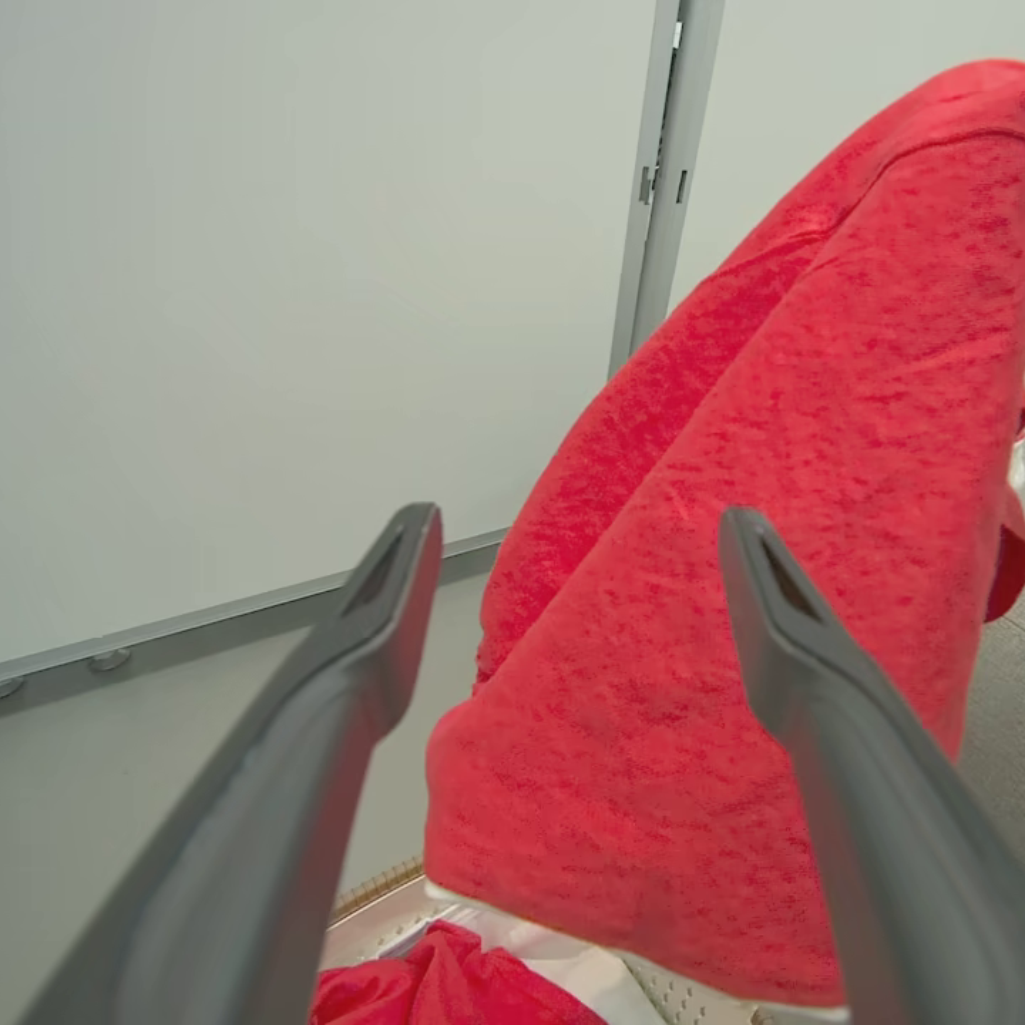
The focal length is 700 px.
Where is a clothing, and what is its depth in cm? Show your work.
Position in the image: (815, 400)
Endpoints: (610, 947), (958, 69)
Span in the image = √((958 - 610)² + (947 - 69)²) = 944 px
Physical span ≈ 21.0 cm
Distance from the camera = focal length · physical span / span in the image = 700 · 21.0 / 944 = 15.6 cm
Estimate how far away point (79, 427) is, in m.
0.55
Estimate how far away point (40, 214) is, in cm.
46.9
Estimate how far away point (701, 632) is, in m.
0.15
